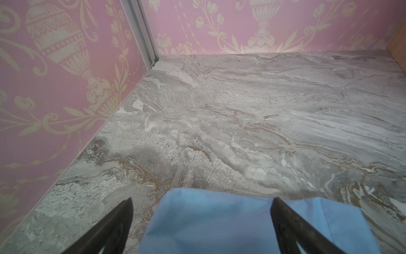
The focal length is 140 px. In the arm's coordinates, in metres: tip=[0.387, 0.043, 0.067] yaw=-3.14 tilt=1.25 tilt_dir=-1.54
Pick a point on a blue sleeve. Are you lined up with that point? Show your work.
Blue sleeve: pixel (219, 224)
Spot straight below the gripper: (205, 220)
Offset right in the image ≈ 0.011 m
Offset up in the image ≈ -0.003 m
Image right, in the arm's axes = (cos(yaw), sin(yaw)) = (cos(-3.14), sin(-3.14)) = (-1.000, -0.002)
Image up, in the arm's axes = (-sin(yaw), cos(yaw)) = (0.002, -1.000)
Move = offset right × image right + offset up × image up = 0.011 × (-1.000, -0.002) + (-0.003) × (0.002, -1.000) = (-0.011, 0.003) m
Goal = tip + move = (0.387, 0.043) + (-0.011, 0.003) = (0.376, 0.046) m
Distance to move = √((-0.011)² + 0.003²) = 0.011 m
Lined up (within 0.02 m)? 0.011 < 0.02, so yes
